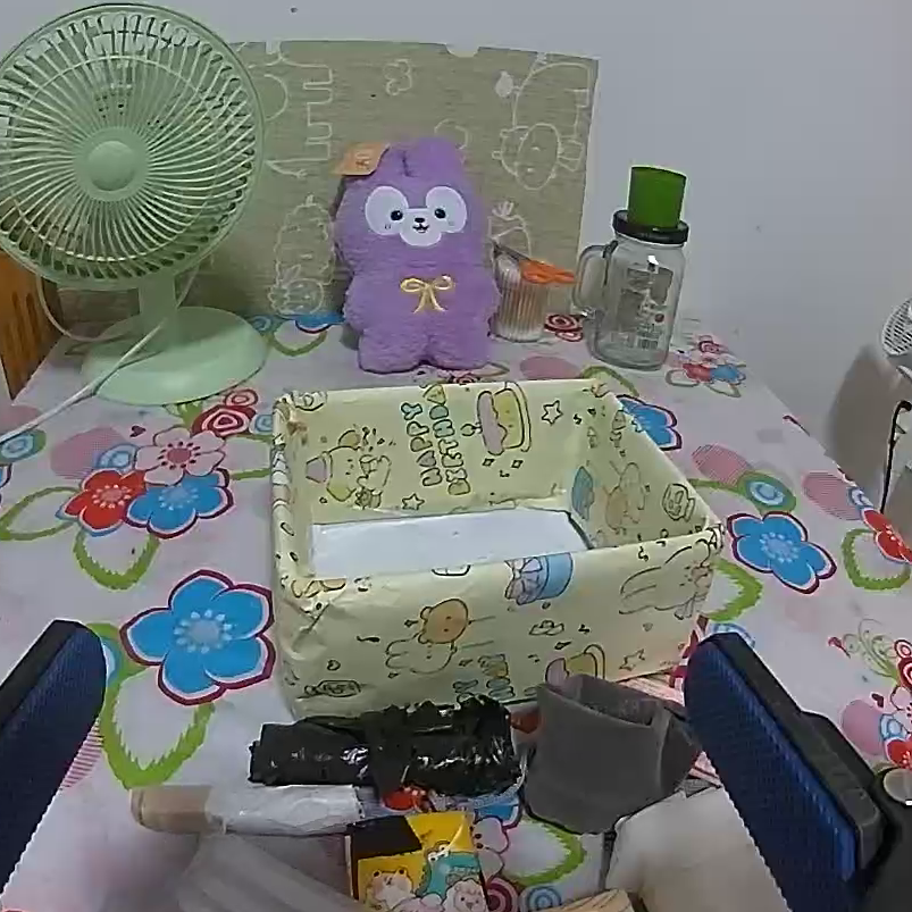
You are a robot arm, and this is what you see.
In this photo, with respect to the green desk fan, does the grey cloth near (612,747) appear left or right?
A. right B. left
A. right
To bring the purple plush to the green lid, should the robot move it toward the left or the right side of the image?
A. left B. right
B. right
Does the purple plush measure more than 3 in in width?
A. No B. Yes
B. Yes
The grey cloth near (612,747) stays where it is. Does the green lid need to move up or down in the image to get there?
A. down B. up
A. down
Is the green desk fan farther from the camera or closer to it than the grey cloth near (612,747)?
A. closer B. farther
B. farther
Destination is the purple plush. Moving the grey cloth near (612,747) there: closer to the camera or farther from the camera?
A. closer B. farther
B. farther
